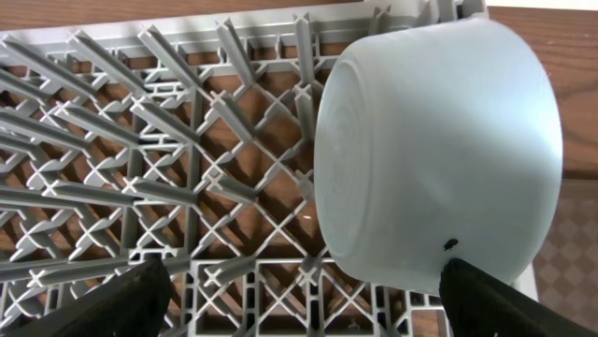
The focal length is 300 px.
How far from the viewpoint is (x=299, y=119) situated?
25.7 centimetres

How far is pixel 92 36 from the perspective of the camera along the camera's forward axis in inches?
11.31

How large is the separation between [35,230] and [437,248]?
31.6 cm

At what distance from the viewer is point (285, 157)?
0.258 m

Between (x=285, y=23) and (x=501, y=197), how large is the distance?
0.793 ft

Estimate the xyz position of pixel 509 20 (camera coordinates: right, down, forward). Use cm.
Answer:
(19.8, -14.1, 28.5)

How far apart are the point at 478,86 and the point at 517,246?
0.049 metres

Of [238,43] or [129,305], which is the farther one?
[238,43]

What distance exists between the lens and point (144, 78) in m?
0.293

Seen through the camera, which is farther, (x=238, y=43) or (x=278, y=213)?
(x=278, y=213)

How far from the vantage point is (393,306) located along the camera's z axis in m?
0.232

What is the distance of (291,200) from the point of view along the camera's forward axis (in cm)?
26.2

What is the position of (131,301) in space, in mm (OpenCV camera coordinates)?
(-43, 33, 75)

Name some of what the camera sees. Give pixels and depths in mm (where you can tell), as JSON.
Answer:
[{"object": "rack", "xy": [92, 196]}, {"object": "blue bowl", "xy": [439, 150], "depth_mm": 86}]

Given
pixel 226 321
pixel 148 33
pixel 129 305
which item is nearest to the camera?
pixel 129 305

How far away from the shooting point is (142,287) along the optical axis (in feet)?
0.262

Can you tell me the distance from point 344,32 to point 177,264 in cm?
24.9

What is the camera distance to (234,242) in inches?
10.13
